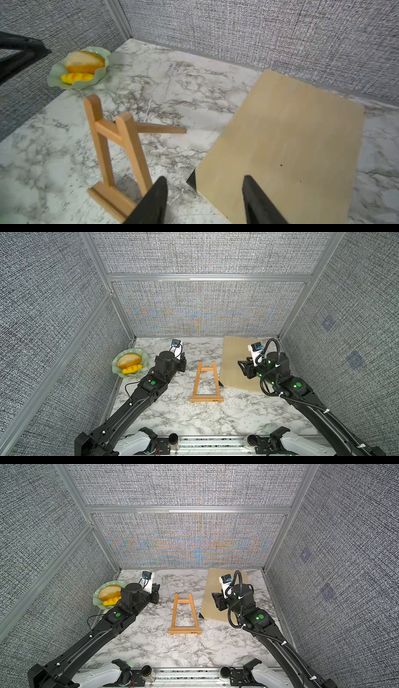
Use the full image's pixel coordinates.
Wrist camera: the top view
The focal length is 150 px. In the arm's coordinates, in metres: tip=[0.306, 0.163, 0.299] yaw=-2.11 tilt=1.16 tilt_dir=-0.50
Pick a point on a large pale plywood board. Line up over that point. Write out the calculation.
Large pale plywood board: pixel (285, 138)
Where the gripper would land: (217, 220)
Error right in the picture ≈ 0.193 m
Error up in the picture ≈ 0.169 m
Picture right, in the arm's axes = (cos(yaw), sin(yaw)) = (cos(-2.11), sin(-2.11)) = (-0.513, -0.858)
Picture up, in the arm's axes = (-sin(yaw), cos(yaw)) = (0.858, -0.513)
Move = error right × picture right + error up × picture up = 0.193 × (-0.513, -0.858) + 0.169 × (0.858, -0.513) = (0.046, -0.252) m
Goal = tip + move = (0.306, 0.163) + (0.046, -0.252) = (0.352, -0.089) m
Distance to move = √(0.046² + (-0.252)²) = 0.256 m
Lined up to begin with (within 0.02 m)? 0.256 ≥ 0.02, so no
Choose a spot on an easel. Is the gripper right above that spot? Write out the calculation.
Easel: pixel (131, 143)
Where the gripper would land: (217, 220)
Error right in the picture ≈ -0.105 m
Error up in the picture ≈ 0.062 m
Picture right, in the arm's axes = (cos(yaw), sin(yaw)) = (cos(-2.11), sin(-2.11)) = (-0.513, -0.858)
Picture up, in the arm's axes = (-sin(yaw), cos(yaw)) = (0.858, -0.513)
Move = error right × picture right + error up × picture up = -0.105 × (-0.513, -0.858) + 0.062 × (0.858, -0.513) = (0.107, 0.058) m
Goal = tip + move = (0.306, 0.163) + (0.107, 0.058) = (0.413, 0.221) m
Distance to move = √(0.107² + 0.058²) = 0.122 m
Lined up (within 0.02 m)? 0.122 ≥ 0.02, so no
